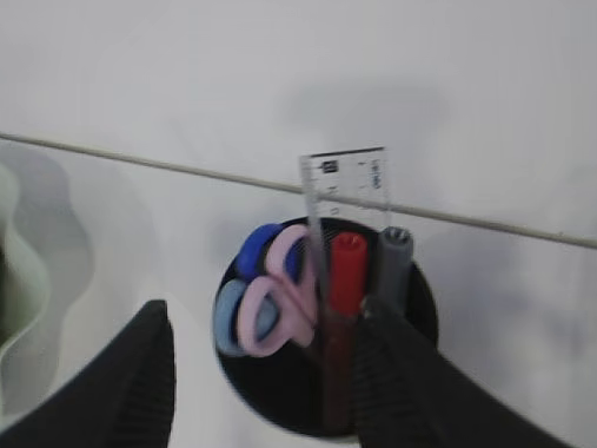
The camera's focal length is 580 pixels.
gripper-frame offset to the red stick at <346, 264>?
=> right: 3.2 centimeters, down: 3.5 centimeters, forward: 7.6 centimeters
